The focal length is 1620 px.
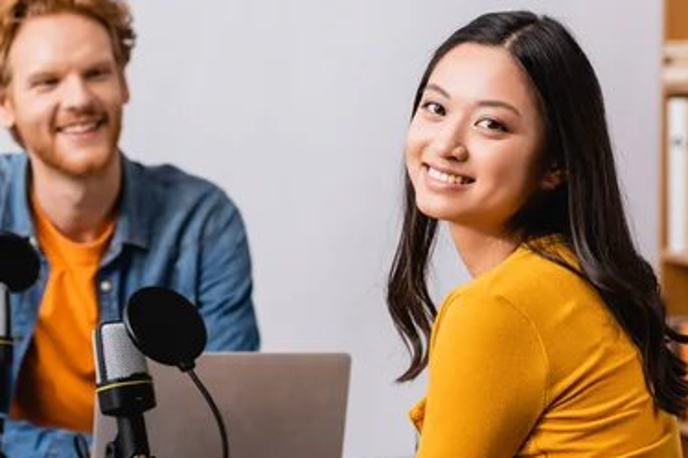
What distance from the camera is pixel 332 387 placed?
2.02 m

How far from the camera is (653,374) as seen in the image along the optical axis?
1.67 metres

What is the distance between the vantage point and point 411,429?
3993 mm

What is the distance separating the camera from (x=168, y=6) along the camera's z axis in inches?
151

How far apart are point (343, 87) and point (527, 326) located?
2.34 m

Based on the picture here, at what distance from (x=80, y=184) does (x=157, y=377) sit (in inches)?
31.2

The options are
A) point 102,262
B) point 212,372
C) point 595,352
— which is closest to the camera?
point 595,352

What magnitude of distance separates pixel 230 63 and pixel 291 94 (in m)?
0.16

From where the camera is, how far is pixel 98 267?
8.63ft

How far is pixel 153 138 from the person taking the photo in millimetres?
3848

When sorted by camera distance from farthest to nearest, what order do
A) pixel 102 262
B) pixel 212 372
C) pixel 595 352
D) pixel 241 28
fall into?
pixel 241 28, pixel 102 262, pixel 212 372, pixel 595 352

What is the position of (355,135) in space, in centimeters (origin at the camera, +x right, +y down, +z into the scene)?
(3, -23, 393)

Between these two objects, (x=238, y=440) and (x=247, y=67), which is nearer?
(x=238, y=440)

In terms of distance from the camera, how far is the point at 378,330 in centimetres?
397

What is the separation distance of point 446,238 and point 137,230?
55.0 inches

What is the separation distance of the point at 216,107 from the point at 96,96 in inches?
47.8

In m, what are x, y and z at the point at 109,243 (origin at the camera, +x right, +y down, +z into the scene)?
(-0.39, 0.02, 2.66)

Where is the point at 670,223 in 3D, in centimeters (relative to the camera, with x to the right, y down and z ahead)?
(80, -1, 398)

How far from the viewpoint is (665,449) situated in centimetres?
169

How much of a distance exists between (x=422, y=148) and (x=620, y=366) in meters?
0.32

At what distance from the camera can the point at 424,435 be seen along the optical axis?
5.42ft

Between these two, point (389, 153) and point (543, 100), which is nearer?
point (543, 100)

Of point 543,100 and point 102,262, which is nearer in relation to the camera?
point 543,100
